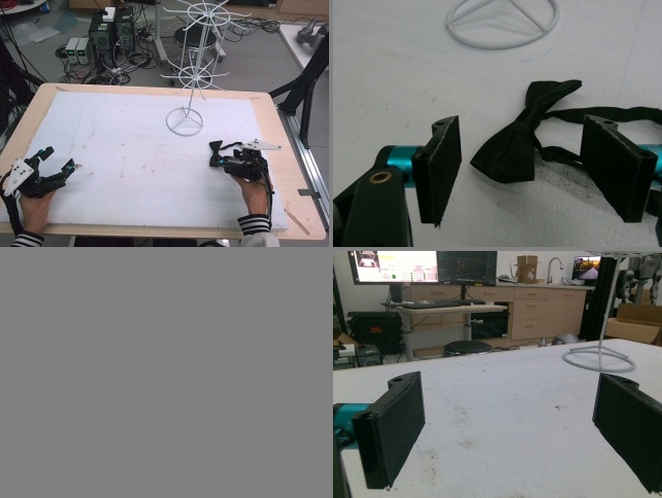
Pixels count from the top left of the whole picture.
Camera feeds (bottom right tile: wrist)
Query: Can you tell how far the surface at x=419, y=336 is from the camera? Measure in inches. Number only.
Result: 75.1
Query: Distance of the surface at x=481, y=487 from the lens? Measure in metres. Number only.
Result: 0.166
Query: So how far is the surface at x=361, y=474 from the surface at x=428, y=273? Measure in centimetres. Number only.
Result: 177.8
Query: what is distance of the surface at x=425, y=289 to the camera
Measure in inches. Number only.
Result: 93.5
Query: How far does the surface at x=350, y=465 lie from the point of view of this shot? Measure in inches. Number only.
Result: 7.0
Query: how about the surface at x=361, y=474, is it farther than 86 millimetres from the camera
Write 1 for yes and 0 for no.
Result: 1
